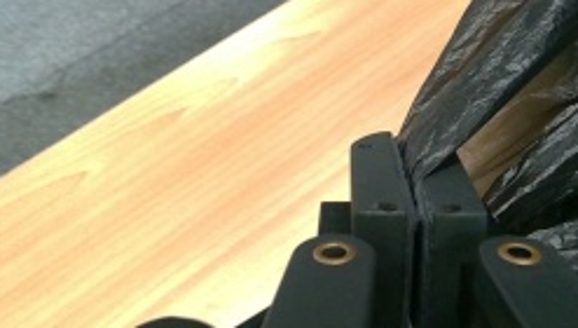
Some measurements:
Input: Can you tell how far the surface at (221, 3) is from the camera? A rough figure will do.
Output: It's roughly 1.34 m from the lens.
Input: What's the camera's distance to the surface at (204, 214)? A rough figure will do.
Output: I'd say 0.40 m.
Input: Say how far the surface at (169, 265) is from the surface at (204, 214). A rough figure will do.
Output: roughly 0.05 m
